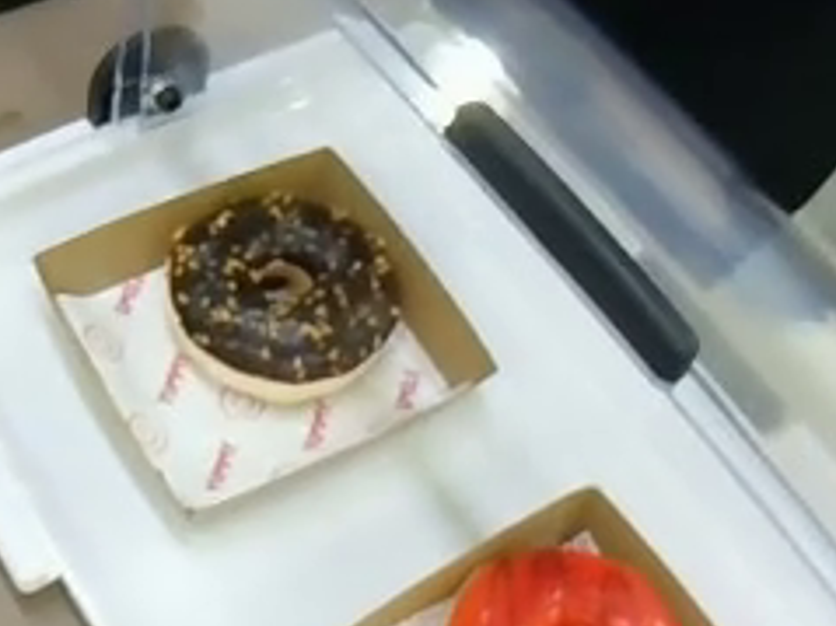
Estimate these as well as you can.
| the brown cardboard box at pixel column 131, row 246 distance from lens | 20 in |
